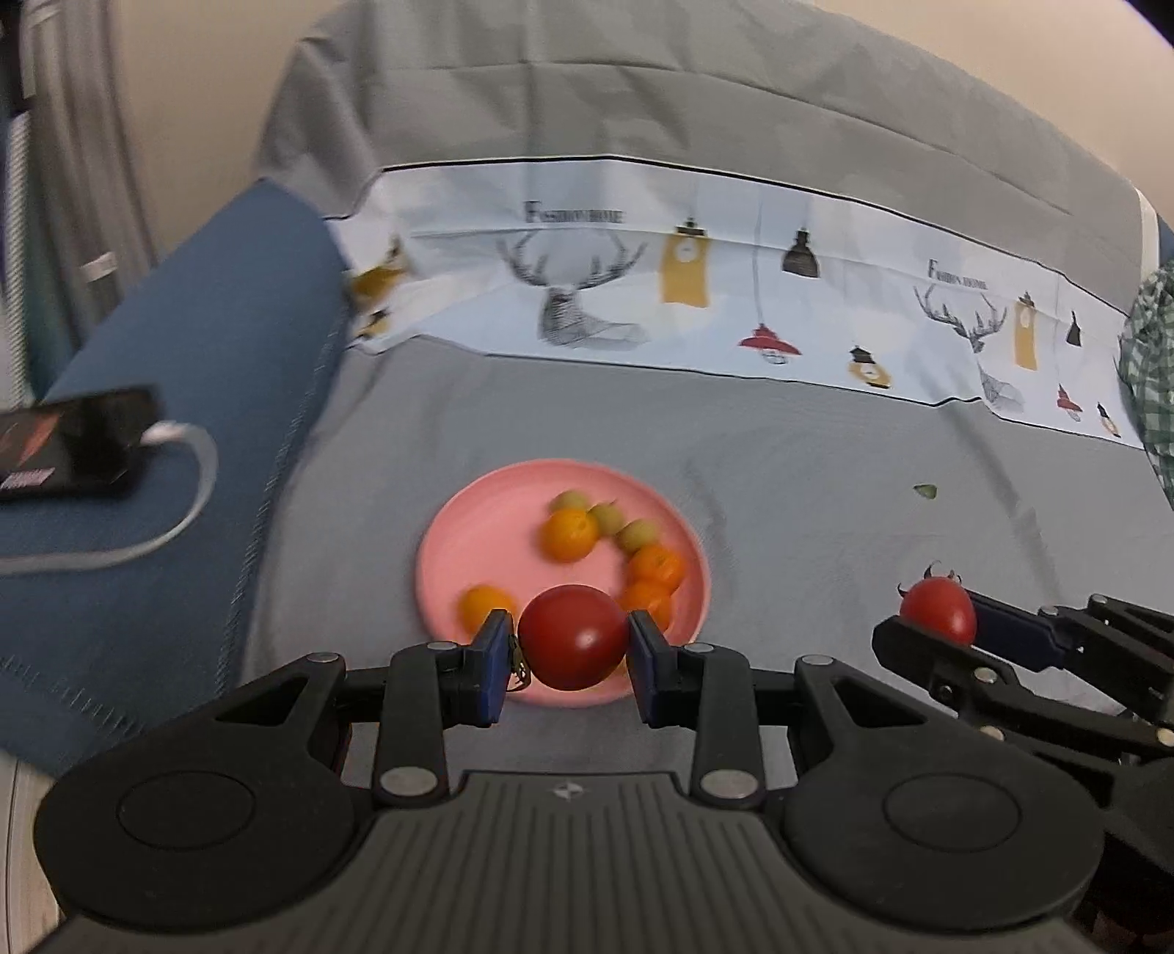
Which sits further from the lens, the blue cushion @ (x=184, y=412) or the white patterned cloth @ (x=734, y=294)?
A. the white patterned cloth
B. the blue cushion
A.
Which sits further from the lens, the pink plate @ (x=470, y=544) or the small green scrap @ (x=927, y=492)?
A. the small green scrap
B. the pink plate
A.
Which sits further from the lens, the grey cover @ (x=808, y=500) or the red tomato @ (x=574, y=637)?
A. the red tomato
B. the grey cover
B.
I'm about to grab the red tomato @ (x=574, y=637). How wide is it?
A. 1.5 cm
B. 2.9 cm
B.
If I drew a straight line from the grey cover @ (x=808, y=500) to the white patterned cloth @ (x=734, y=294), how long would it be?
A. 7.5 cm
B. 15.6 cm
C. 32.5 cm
C.
